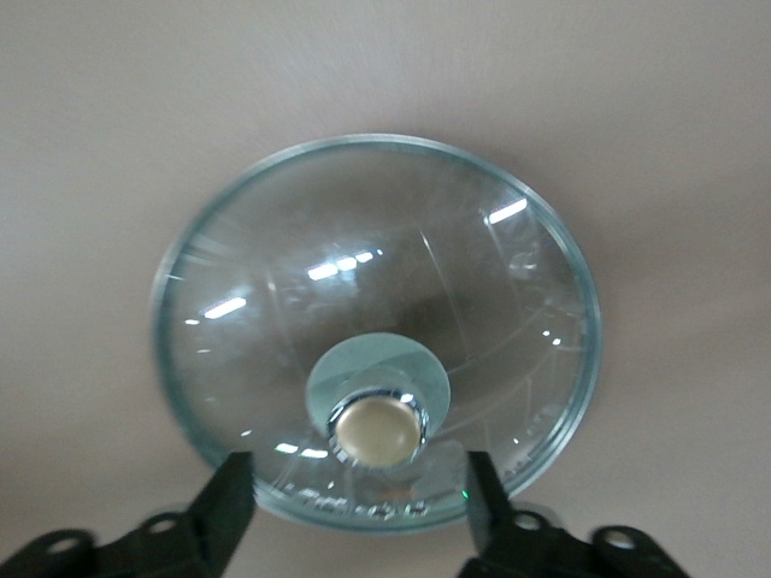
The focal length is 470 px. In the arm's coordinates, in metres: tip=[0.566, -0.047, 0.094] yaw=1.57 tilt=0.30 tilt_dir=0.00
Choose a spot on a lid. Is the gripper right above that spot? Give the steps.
Lid: pixel (375, 302)
Going straight down, the gripper lands at: (366, 387)
Offset right in the image ≈ 0.003 m
Offset up in the image ≈ 0.019 m
Image right, in the arm's axes = (cos(yaw), sin(yaw)) = (cos(1.57), sin(1.57)) = (0.001, 1.000)
Image up, in the arm's axes = (-sin(yaw), cos(yaw)) = (-1.000, 0.001)
Move = offset right × image right + offset up × image up = 0.003 × (0.001, 1.000) + 0.019 × (-1.000, 0.001) = (-0.019, 0.003) m
New position = tip + move = (0.566, -0.047) + (-0.019, 0.003) = (0.547, -0.044) m
Distance to move = √((-0.019)² + 0.003²) = 0.019 m
Lined up (within 0.02 m)? 0.019 < 0.02, so yes
